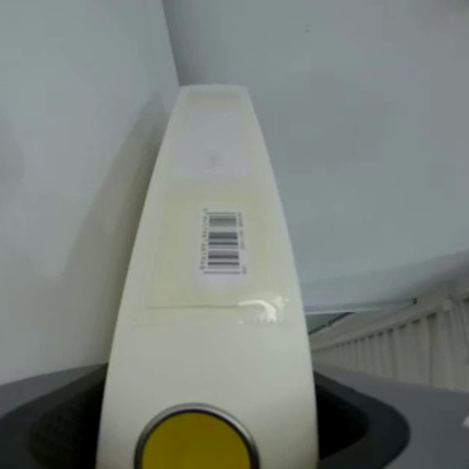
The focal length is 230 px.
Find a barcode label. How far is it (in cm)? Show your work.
Position in the image: (222, 228)
Edges: (201, 243), (245, 243)
Span in the image = 245 - 201 = 44 px
Physical span ~ 2.2 cm
Depth = focal length * physical span / span in the image = 230 * 2.2 / 44 = 11.5 cm
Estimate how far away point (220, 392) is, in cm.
8.2
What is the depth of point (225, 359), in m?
0.089
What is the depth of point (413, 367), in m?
1.627
